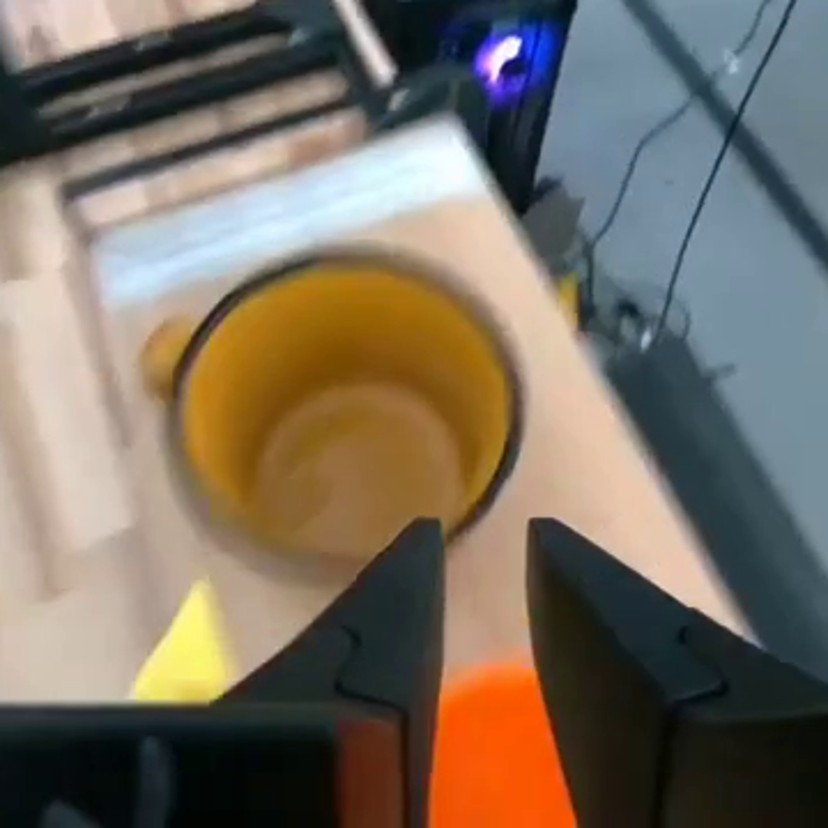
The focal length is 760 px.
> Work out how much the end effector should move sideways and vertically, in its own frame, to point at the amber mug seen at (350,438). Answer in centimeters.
4.0 left; 4.9 down
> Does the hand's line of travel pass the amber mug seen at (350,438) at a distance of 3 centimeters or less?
no
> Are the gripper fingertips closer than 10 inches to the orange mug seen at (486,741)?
yes
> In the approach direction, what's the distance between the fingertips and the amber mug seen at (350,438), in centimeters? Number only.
16.5
